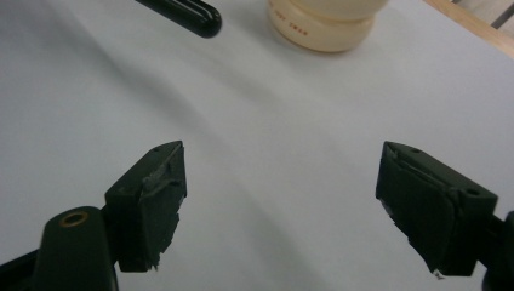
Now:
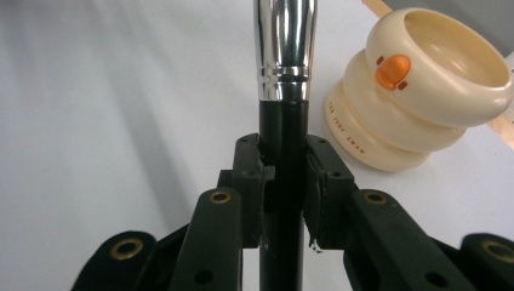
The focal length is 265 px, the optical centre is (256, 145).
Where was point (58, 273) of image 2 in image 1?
[36, 171]
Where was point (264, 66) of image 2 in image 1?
moved
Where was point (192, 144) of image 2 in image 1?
[142, 57]
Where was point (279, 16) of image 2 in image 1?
out of view
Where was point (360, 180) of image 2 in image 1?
[311, 64]
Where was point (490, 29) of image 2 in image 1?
out of view
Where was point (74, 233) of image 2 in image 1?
[43, 140]
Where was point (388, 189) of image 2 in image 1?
[339, 69]
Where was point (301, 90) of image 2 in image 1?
moved
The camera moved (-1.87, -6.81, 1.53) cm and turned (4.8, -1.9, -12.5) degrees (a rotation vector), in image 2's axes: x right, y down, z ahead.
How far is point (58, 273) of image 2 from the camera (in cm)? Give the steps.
Match in image 1: (36, 171)
Lens distortion: small
With the camera's turn undone = (36, 171) rotated by (-4.8, 1.9, 12.5) degrees = (47, 146)
Parallax in y = 146 - 273 = -127 px
Pixels from centre = 146 - 145 = 1 px
Depth = (focal length * move down - pixels from centre * move ahead) / parallax = (265 * (-6.81) - 1 * 1.53) / (-127) = (-1804.65 - 1.53) / (-127) = -1806.18 / (-127) = 14.2 cm
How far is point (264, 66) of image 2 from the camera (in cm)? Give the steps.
Match in image 1: it moved, so can't triangulate
Depth by eye ≈ 7.5 cm
